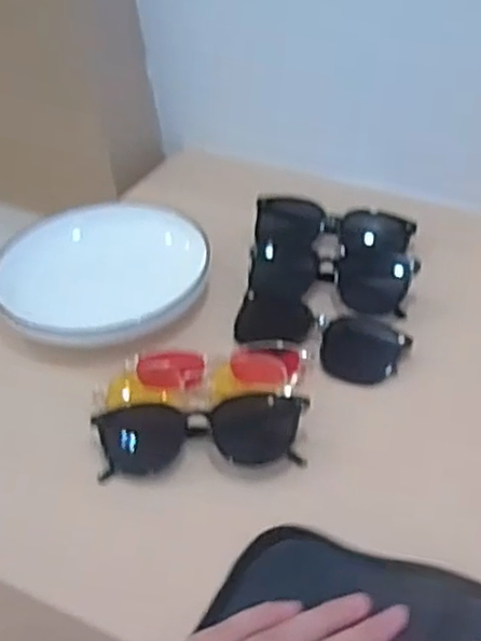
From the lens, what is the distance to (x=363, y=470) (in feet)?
1.627

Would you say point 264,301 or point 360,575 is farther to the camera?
point 264,301

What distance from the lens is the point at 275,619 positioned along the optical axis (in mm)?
410

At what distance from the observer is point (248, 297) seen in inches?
24.51

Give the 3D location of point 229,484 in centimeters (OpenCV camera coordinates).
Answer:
(-0.6, 10.8, 49.9)

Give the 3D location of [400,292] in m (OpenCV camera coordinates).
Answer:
(0.129, -0.022, 0.596)

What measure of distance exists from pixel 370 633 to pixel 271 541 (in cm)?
8.4

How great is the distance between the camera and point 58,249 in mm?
634

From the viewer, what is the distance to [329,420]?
52.8cm

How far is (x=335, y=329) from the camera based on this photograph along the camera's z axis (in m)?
0.576

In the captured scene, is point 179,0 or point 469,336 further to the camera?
point 179,0

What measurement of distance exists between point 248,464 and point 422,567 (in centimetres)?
13.2

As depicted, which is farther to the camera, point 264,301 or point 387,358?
point 264,301

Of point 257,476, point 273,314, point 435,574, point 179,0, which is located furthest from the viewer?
point 179,0

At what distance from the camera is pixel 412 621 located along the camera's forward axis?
0.405 m

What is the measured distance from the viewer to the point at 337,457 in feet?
1.658

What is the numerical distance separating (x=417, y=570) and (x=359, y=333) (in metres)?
0.196

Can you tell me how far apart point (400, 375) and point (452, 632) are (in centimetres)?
20.2

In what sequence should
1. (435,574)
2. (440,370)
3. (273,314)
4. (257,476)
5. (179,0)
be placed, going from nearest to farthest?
1. (435,574)
2. (257,476)
3. (440,370)
4. (273,314)
5. (179,0)

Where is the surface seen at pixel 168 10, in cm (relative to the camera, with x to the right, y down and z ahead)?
(-6.9, -30.7, 76.8)

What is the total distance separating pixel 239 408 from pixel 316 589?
12.9cm

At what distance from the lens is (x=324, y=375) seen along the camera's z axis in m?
0.555
